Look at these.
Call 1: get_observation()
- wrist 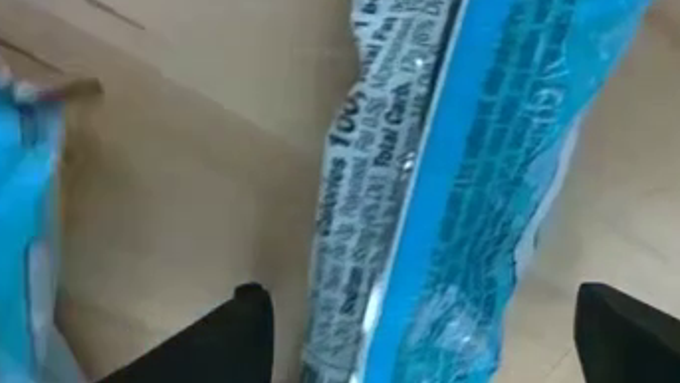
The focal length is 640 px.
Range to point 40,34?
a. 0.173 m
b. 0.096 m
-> b.
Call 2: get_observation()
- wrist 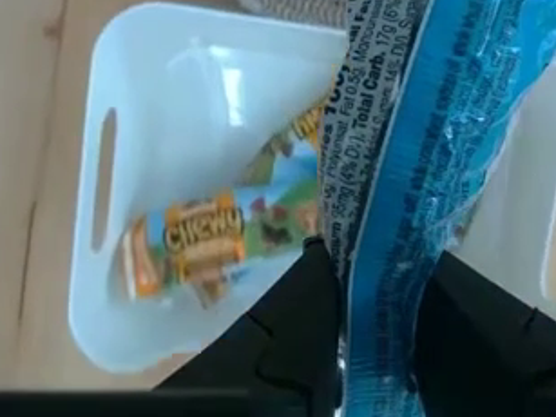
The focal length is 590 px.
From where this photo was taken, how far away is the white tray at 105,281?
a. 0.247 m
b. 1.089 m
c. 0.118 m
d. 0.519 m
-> a.
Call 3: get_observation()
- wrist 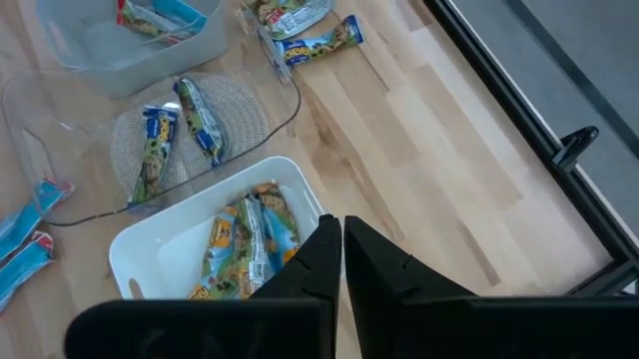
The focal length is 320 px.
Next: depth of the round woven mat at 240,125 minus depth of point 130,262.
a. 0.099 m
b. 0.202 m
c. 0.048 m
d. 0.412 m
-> a.
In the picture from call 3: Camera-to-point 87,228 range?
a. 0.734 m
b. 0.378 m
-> b.
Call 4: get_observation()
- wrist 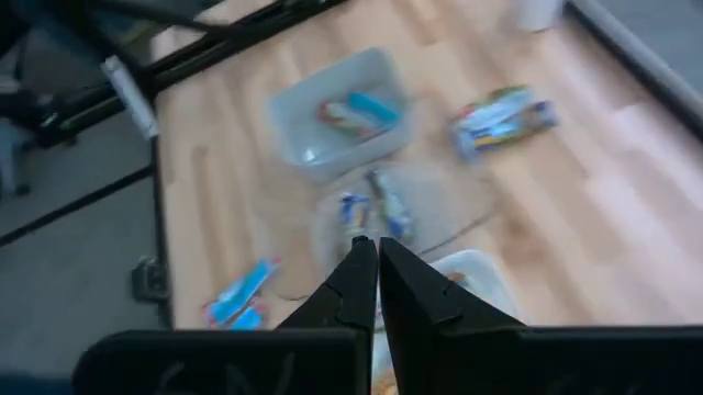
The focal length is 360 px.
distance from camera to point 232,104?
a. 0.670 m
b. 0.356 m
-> a.
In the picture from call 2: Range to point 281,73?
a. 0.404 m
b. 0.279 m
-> b.
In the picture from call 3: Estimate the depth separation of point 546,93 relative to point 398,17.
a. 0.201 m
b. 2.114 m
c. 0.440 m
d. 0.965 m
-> d.
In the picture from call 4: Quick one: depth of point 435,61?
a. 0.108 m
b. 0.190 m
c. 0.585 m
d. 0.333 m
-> c.
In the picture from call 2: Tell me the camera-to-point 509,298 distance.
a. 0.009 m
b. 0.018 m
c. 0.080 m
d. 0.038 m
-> c.
